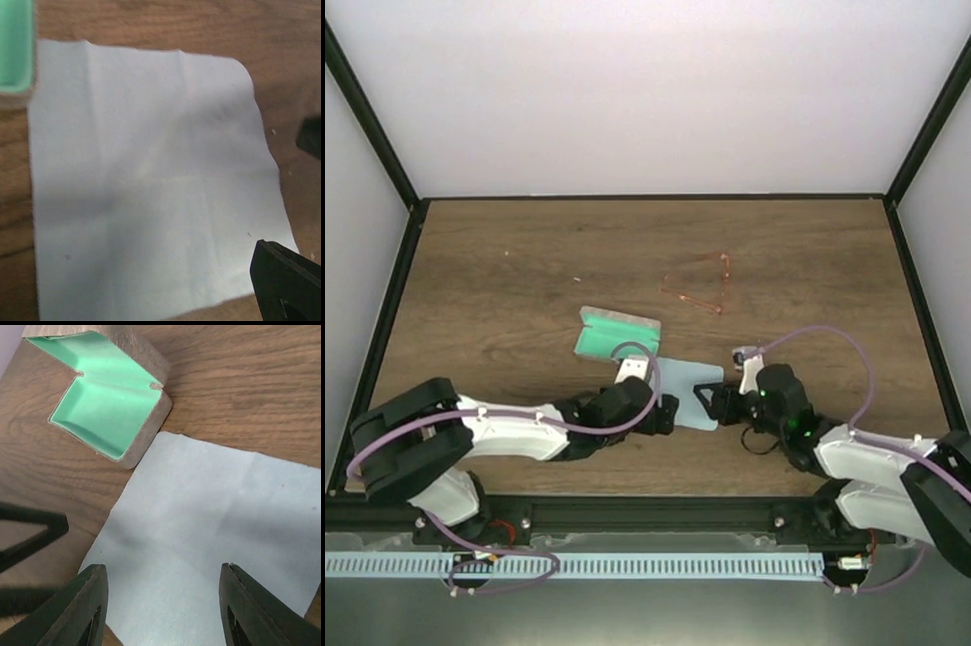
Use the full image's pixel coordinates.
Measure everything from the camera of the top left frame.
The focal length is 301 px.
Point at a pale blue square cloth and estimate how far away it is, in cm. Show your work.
Location: (152, 195)
Endpoints: (155, 51), (170, 317)
Span in the image = sqrt((170 - 155)^2 + (317 - 51)^2) = 266 px
Physical span ≈ 13.7 cm
Depth = focal length * physical span / span in the image = 301 * 13.7 / 266 = 15.5 cm
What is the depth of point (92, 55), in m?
0.155
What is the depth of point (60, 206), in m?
0.128
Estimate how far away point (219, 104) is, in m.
0.178
